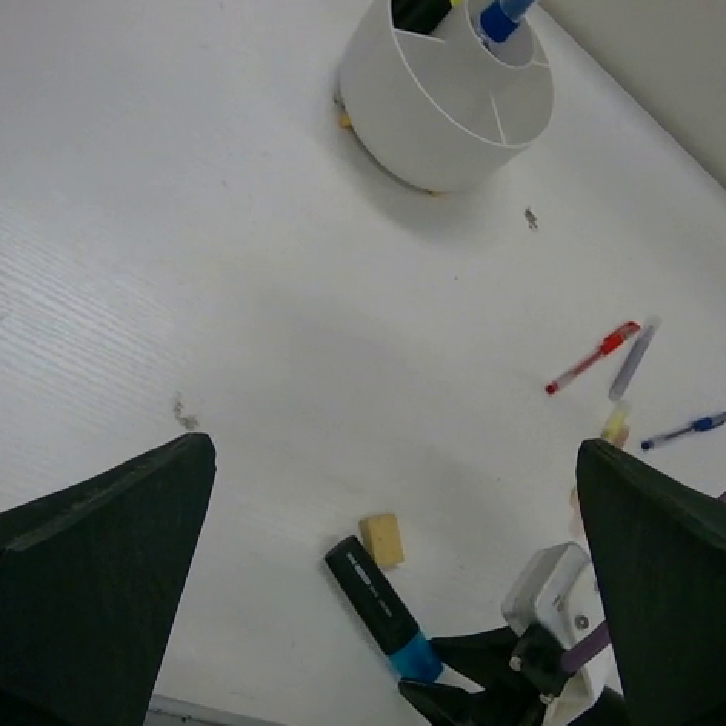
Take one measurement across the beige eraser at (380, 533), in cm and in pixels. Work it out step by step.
True size ≈ 3.2 cm
Edges: (377, 515), (387, 565)
Size in pixels = √((387 - 377)² + (565 - 515)²) = 51 px
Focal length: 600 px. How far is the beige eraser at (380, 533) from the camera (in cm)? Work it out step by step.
Distance from the camera = focal length × true size / size in pixels = 600 × 3.2 / 51 = 37.6 cm
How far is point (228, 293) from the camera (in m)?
0.377
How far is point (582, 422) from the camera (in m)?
0.525
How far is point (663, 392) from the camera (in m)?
0.599
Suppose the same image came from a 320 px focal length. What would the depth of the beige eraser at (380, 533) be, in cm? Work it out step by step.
Distance from the camera = focal length × true size / size in pixels = 320 × 3.2 / 51 = 20.1 cm
